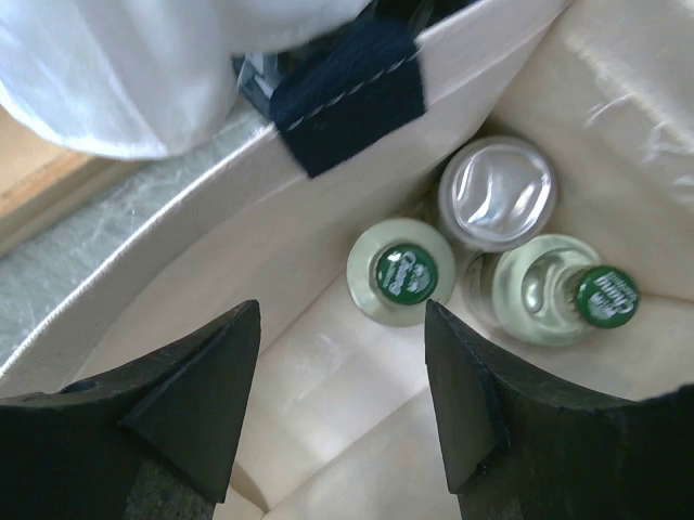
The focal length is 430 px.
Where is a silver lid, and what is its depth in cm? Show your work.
Position in the image: (499, 195)
Edges: (438, 193), (557, 193)
Span in pixels = 557 − 438 = 119 px
Actual span ≈ 5.6 cm
Distance from the camera = focal length × actual span ÷ span in pixels = 430 × 5.6 ÷ 119 = 20.2 cm
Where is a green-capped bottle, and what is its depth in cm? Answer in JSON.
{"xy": [402, 273], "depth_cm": 18.2}
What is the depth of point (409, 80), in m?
0.103
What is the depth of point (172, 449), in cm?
8.1
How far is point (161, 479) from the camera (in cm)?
7.6
